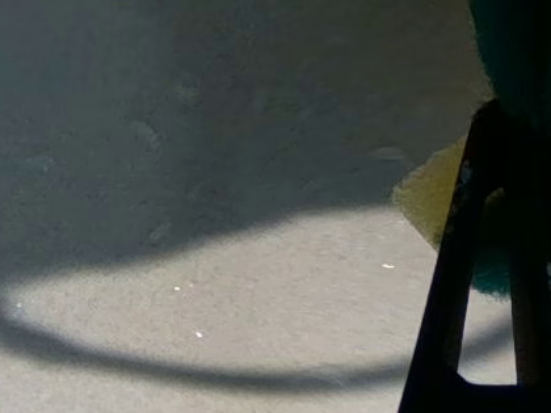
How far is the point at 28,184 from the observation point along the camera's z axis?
0.290 meters

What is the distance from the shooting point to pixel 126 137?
27.9 centimetres

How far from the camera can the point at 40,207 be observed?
0.292 m

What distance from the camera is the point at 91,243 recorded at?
286 mm
